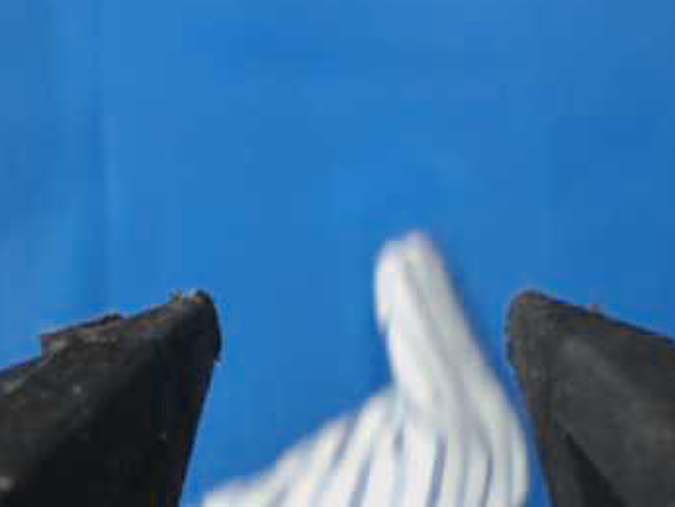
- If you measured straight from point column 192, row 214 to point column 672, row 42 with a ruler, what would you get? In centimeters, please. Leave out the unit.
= 24.0
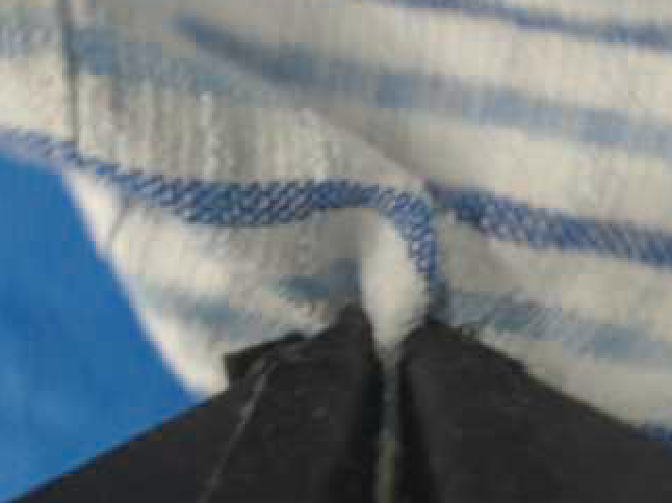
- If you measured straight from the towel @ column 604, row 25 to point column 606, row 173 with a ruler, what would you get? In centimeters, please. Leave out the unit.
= 1.8
